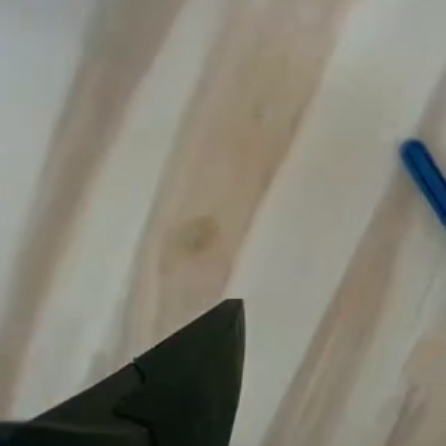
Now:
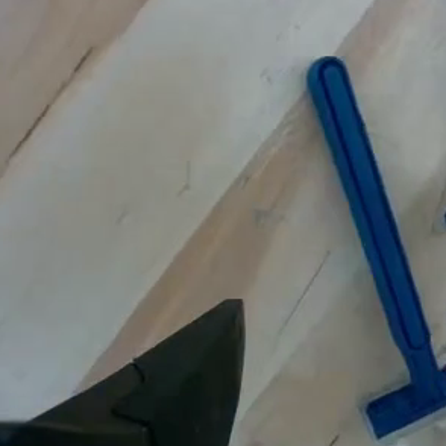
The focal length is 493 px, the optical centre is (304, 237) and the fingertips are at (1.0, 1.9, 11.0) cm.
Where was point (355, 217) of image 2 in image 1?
out of view
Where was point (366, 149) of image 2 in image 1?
out of view
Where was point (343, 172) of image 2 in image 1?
[435, 207]
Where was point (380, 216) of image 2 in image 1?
out of view
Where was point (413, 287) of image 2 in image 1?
out of view
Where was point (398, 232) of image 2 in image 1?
out of view
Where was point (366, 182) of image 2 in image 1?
out of view
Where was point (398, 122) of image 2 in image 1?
out of view
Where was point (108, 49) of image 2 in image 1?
[279, 170]
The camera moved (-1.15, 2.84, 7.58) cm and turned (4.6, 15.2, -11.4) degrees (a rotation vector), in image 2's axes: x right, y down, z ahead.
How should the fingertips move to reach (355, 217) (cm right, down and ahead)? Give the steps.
In image 1: out of view, so can't triangulate
Depth by eye ~ 14.0 cm
Right of the camera = (x - centre x) * depth / focal length = (355 - 304) * 14.0 / 493 = 1.4 cm
Down from the camera = (y - centre y) * depth / focal length = (217 - 237) * 14.0 / 493 = -0.6 cm
From the fingertips = (right, down, depth) - fingertips = (1.4, -0.6, 14.0) - (1.0, 1.9, 11.0) = (0.4, -2.5, 3.0) cm
If I closed now, would that point be between the fingertips? no
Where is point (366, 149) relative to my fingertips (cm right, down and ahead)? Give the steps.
In image 1: out of view, so can't triangulate
Depth by eye ~ 13.4 cm
Right of the camera = (x - centre x) * depth / focal length = (366 - 304) * 13.4 / 493 = 1.7 cm
Down from the camera = (y - centre y) * depth / focal length = (149 - 237) * 13.4 / 493 = -2.4 cm
From the fingertips = (right, down, depth) - fingertips = (1.7, -2.4, 13.4) - (1.0, 1.9, 11.0) = (0.7, -4.3, 2.4) cm
If I closed now, would that point be between the fingertips? no
